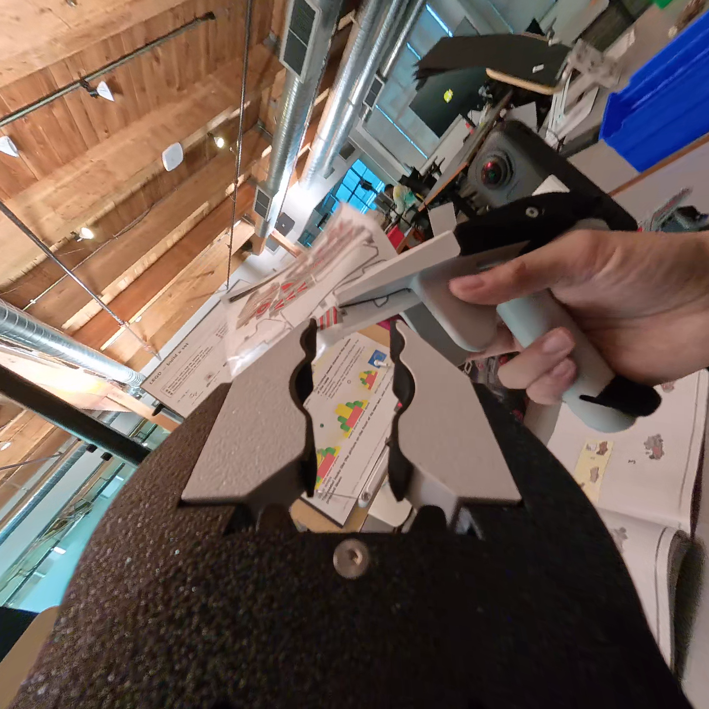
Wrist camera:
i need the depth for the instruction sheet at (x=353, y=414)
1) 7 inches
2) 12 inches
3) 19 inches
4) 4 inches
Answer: 3) 19 inches
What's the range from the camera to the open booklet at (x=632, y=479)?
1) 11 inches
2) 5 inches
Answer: 1) 11 inches
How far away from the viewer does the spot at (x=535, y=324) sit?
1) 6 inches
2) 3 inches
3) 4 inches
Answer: 1) 6 inches
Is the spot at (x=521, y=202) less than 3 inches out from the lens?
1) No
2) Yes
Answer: 1) No
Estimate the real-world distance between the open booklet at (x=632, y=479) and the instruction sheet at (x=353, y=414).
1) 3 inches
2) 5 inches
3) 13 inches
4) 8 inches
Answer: 3) 13 inches
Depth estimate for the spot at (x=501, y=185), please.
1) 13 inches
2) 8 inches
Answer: 2) 8 inches
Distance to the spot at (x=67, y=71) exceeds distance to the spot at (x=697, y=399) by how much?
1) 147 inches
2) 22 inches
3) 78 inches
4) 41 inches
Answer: 3) 78 inches
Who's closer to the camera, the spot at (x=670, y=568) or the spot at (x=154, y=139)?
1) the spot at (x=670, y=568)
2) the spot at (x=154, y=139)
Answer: 1) the spot at (x=670, y=568)
